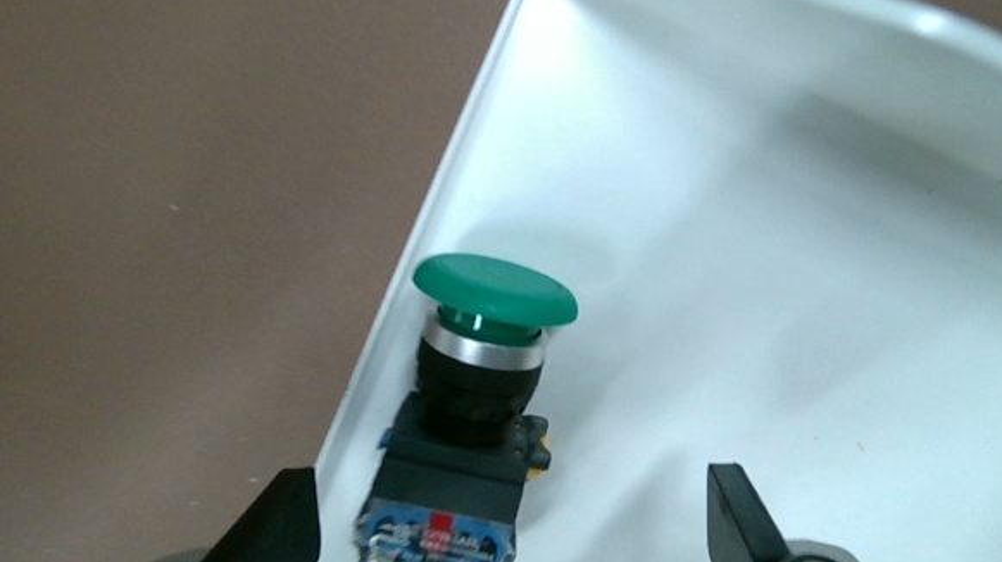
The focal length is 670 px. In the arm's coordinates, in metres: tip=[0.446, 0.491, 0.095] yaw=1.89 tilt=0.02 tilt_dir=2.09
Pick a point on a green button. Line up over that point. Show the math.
Green button: pixel (475, 416)
Where the gripper would land: (511, 478)
Error right in the picture ≈ -0.008 m
Error up in the picture ≈ 0.018 m
Picture right, in the arm's axes = (cos(yaw), sin(yaw)) = (cos(1.89), sin(1.89)) = (-0.314, 0.949)
Picture up, in the arm's axes = (-sin(yaw), cos(yaw)) = (-0.949, -0.314)
Move = error right × picture right + error up × picture up = -0.008 × (-0.314, 0.949) + 0.018 × (-0.949, -0.314) = (-0.015, -0.013) m
Target = tip + move = (0.446, 0.491) + (-0.015, -0.013) = (0.431, 0.478) m
Length of the move = √((-0.015)² + (-0.013)²) = 0.01985 m
Lined up to begin with (within 0.02 m)? 0.01985 < 0.02, so yes
